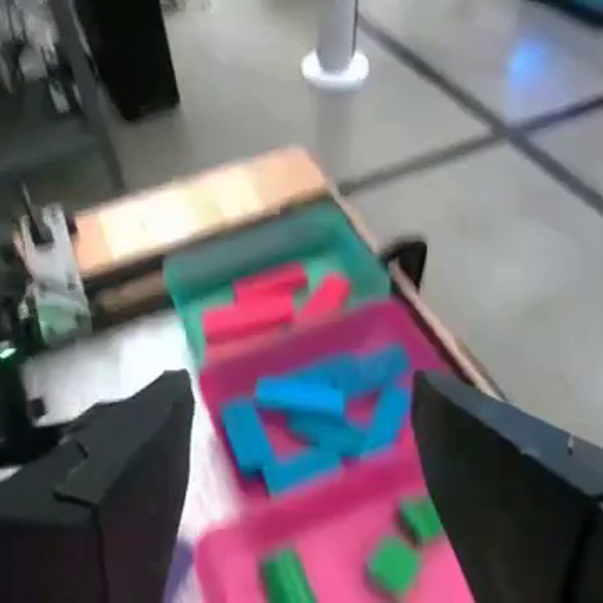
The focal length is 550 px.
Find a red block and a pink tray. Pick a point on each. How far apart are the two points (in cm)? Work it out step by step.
Red block: pixel (280, 282), depth ~ 56.4 cm
Pink tray: pixel (332, 518), depth ~ 41.7 cm
Difference across the image ~ 18.9 cm
Depth difference = 56.4 - 41.7 = 14.7 cm
Total distance = sqrt(difference across the image**2 + depth difference**2) = sqrt(18.9**2 + 14.7**2) = 23.9 cm
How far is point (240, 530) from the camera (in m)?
0.38
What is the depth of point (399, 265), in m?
0.55
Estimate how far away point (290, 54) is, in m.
2.43
